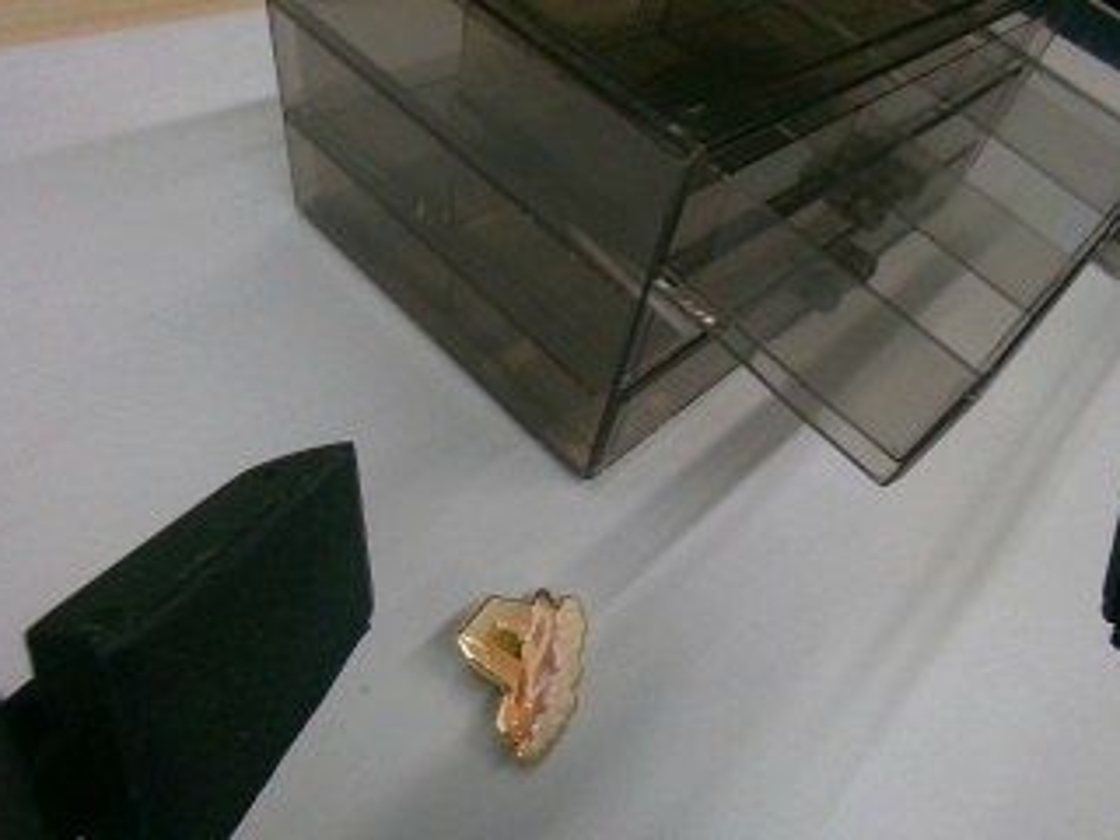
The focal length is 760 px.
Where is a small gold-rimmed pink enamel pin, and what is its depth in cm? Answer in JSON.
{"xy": [526, 670], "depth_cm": 16.9}
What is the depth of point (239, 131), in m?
0.256
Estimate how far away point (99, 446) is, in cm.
18.1
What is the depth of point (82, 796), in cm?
5.4
